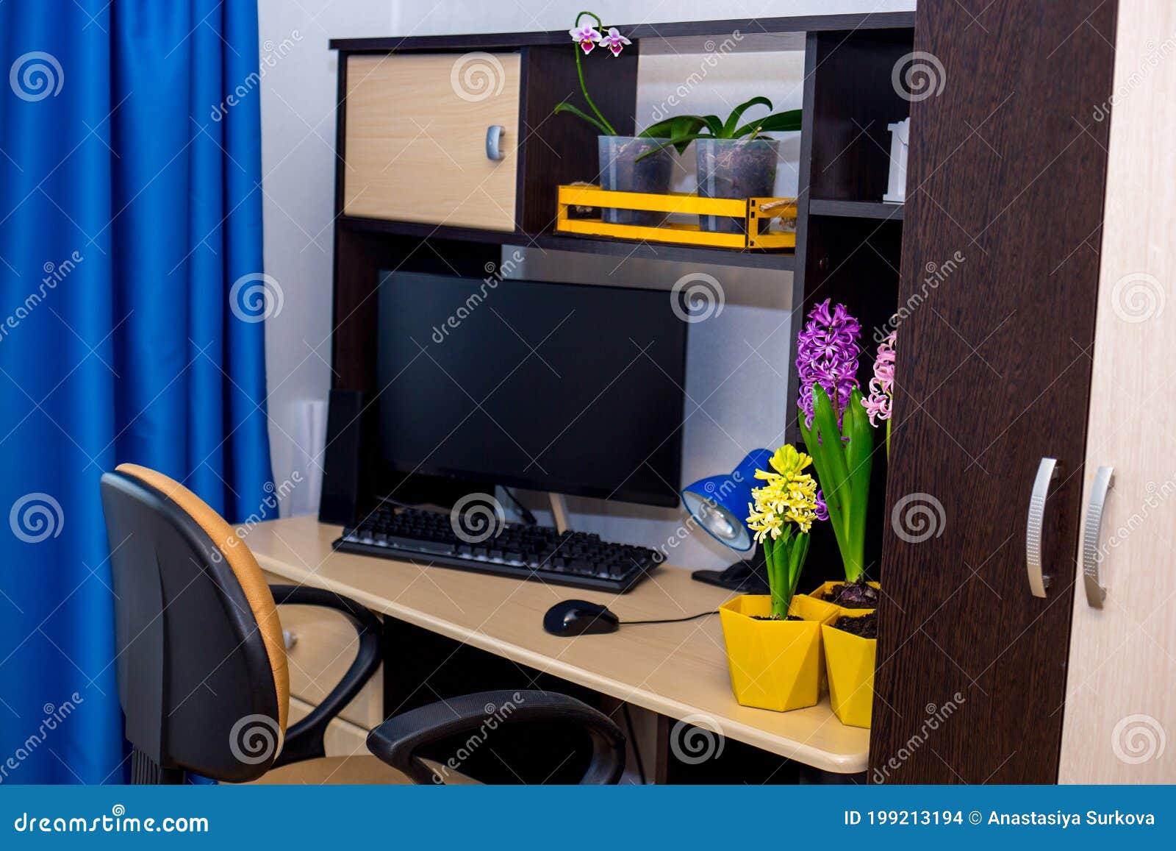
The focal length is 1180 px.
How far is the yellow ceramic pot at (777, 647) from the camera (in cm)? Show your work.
Edge pixels: (719, 615), (836, 615)
Actual size ≈ 15.1 cm
Size in pixels = 836 - 719 = 117 px
Distance from the camera = focal length × actual size / size in pixels = 1180 × 15.1 / 117 = 152.3 cm
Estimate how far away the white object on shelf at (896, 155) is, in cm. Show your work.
Edge pixels: (899, 121), (894, 203)
Actual size ≈ 11.5 cm
Size in pixels = √((899 - 894)² + (203 - 121)²) = 82 px
Distance from the camera = focal length × actual size / size in pixels = 1180 × 11.5 / 82 = 165.5 cm
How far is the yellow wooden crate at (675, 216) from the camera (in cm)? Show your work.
Edge pixels: (557, 210), (794, 225)
Actual size ≈ 37.3 cm
Size in pixels = √((794 - 557)² + (225 - 210)²) = 237 px
Distance from the camera = focal length × actual size / size in pixels = 1180 × 37.3 / 237 = 185.7 cm
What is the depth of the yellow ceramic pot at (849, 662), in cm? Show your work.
Edge pixels: (849, 609), (849, 726)
Actual size ≈ 14.7 cm
Size in pixels = 726 - 609 = 117 px
Distance from the camera = focal length × actual size / size in pixels = 1180 × 14.7 / 117 = 148.3 cm
